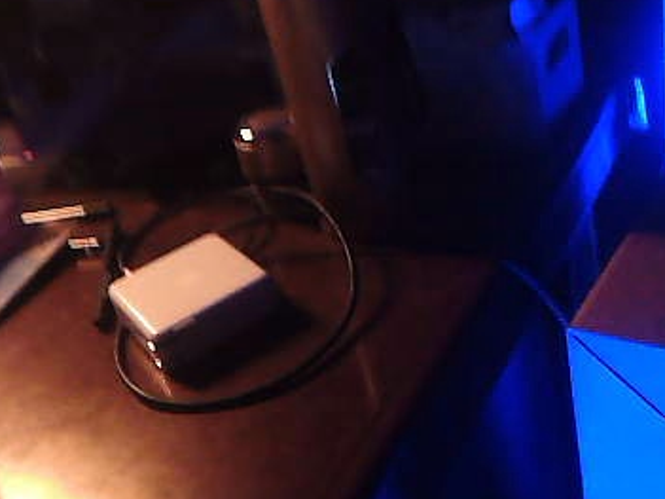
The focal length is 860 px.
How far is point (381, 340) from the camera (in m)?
0.47
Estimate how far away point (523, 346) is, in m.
0.60
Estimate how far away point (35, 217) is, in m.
0.71
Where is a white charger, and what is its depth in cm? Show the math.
Pixel: (197, 296)
Edge pixels: (135, 335), (251, 260)
Apparent span = √((251 - 135)² + (335 - 260)²) = 138 px
Physical span ≈ 8.2 cm
Distance = focal length × physical span / apparent span = 860 × 8.2 / 138 = 51.1 cm
